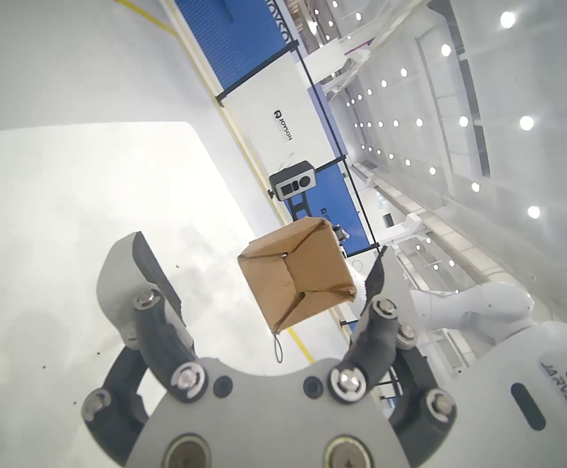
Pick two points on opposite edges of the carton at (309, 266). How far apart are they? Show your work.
True size ≈ 8.5 cm
Edge pixels: (252, 292), (341, 253)
Size in pixels = sqrt((341 - 252)^2 + (292 - 253)^2) = 97 px
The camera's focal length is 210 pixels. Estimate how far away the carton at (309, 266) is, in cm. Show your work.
Depth = focal length * true size / size in pixels = 210 * 8.5 / 97 = 18.4 cm
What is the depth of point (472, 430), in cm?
28.5
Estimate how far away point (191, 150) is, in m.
0.547
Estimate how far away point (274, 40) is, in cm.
232.5
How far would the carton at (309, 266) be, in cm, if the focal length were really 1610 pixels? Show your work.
Depth = focal length * true size / size in pixels = 1610 * 8.5 / 97 = 141.1 cm
